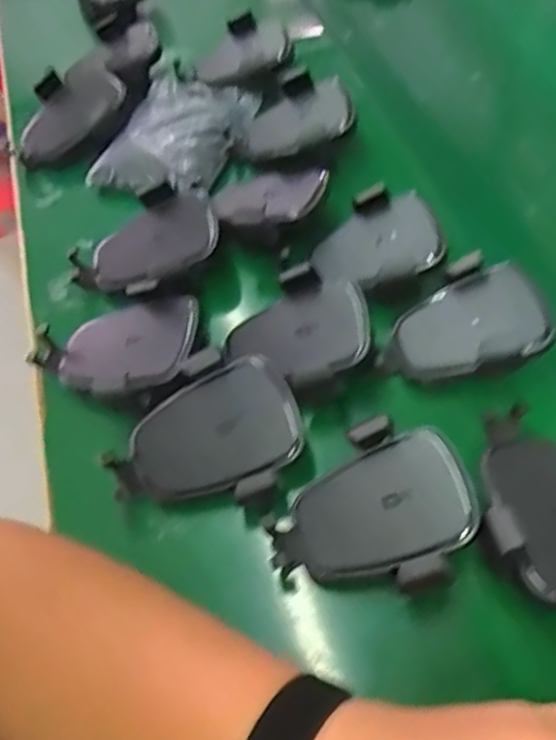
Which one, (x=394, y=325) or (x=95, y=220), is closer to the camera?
(x=394, y=325)

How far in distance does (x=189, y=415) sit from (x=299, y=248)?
0.16m

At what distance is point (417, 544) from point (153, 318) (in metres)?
0.23

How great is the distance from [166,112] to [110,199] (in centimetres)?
10.2

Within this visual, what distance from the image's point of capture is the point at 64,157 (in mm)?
570

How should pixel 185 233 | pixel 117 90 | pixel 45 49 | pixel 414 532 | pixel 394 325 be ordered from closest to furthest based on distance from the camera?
1. pixel 414 532
2. pixel 394 325
3. pixel 185 233
4. pixel 117 90
5. pixel 45 49

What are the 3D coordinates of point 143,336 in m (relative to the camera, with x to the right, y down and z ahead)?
(-0.090, -0.023, 0.430)

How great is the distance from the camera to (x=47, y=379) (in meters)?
0.44

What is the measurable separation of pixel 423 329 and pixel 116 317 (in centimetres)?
21.3

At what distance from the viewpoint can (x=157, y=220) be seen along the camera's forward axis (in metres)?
0.51

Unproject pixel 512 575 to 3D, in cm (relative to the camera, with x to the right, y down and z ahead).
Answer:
(12.3, 10.7, 30.9)

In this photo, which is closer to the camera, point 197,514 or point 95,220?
point 197,514

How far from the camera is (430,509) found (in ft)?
1.07

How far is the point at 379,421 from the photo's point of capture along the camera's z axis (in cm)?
34.4

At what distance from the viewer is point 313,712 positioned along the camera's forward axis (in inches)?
9.48

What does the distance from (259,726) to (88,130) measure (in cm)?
50.9

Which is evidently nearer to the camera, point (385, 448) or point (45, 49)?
point (385, 448)

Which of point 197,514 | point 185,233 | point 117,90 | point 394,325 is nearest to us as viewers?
point 197,514

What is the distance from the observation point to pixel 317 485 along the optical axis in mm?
357

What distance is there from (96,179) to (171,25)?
1.010 feet

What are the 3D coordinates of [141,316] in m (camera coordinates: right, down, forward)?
(-0.092, -0.037, 0.432)

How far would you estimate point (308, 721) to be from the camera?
0.24 m

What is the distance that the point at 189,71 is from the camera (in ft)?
2.08
